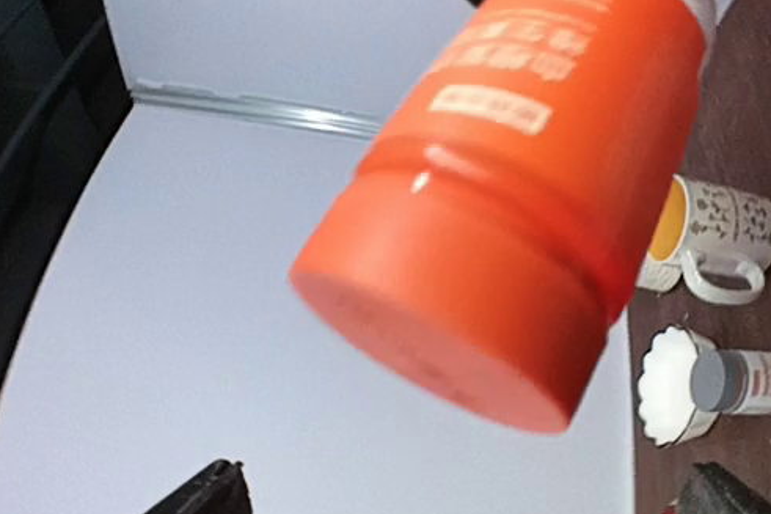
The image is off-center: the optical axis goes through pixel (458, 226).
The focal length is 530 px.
Express the cream mug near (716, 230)'s location in a fingertip-centered frame whose axes match the camera (x forward, y right, z up). Units: inches.
(14.3, 9.4, 1.9)

pos of the orange bottle relative to cam, x forward, y right, z up, in inches
(2.7, 0.1, -0.2)

